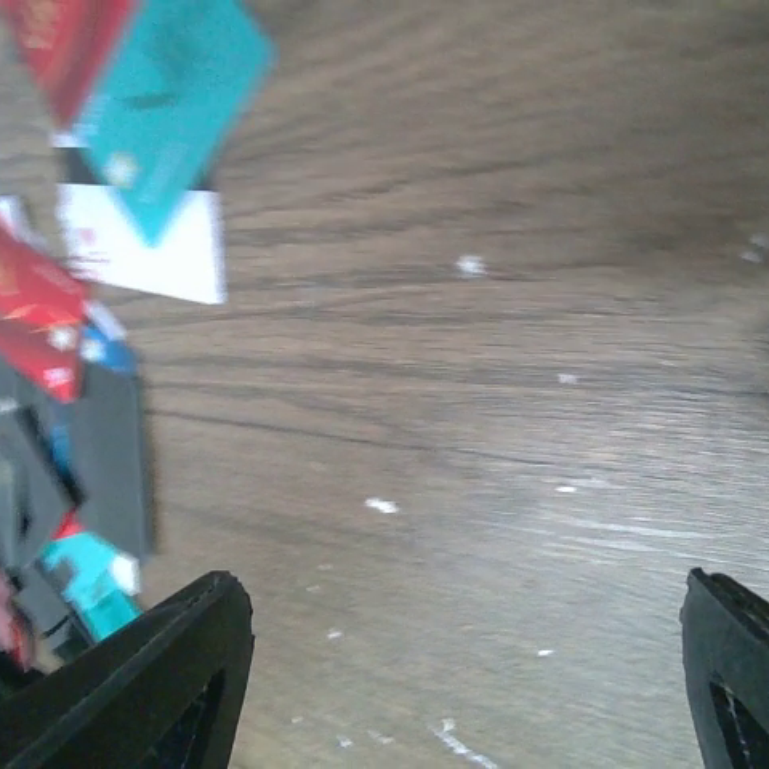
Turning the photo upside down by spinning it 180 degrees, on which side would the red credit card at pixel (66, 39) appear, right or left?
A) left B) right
B)
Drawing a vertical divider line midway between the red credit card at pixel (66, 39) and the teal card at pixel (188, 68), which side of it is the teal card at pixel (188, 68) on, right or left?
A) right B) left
A)
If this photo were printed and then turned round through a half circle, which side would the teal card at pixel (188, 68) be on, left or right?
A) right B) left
A)
